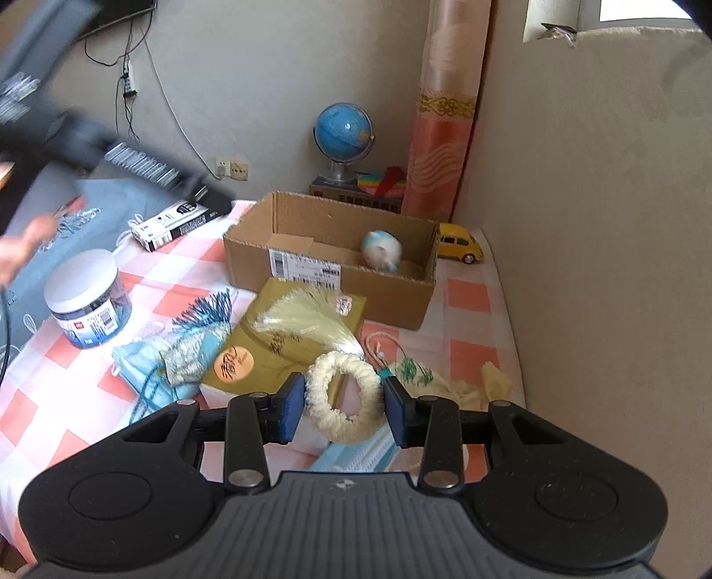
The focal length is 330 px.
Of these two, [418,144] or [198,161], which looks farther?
[198,161]

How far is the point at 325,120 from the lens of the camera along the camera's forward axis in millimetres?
982

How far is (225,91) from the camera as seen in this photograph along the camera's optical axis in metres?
1.097

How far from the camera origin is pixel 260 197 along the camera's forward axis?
140.8 centimetres

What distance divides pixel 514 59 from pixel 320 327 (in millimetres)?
596

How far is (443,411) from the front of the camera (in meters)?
0.087

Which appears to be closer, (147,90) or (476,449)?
(476,449)

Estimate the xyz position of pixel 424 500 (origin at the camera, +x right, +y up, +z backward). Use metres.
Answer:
(0.014, -0.035, -0.051)

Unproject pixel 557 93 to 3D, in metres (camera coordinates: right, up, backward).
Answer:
(0.255, 0.257, -0.279)

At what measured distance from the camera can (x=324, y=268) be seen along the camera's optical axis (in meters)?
0.324

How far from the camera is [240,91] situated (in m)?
1.095

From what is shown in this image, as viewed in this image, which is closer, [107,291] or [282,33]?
[107,291]

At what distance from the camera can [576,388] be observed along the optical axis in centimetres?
21.3

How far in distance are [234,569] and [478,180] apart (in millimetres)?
767

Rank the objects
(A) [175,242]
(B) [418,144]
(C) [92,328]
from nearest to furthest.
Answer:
(C) [92,328]
(A) [175,242]
(B) [418,144]

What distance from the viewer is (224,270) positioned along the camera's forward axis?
0.405m

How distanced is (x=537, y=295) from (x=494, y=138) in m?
0.407

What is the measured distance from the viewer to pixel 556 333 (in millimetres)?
266

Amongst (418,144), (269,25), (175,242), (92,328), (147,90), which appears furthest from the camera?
(147,90)

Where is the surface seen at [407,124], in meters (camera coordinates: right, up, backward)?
(0.226, 0.683, -1.101)

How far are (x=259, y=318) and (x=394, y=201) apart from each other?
0.899 m

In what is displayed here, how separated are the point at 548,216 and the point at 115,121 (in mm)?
1862

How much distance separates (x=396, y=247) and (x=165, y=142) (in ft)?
4.771
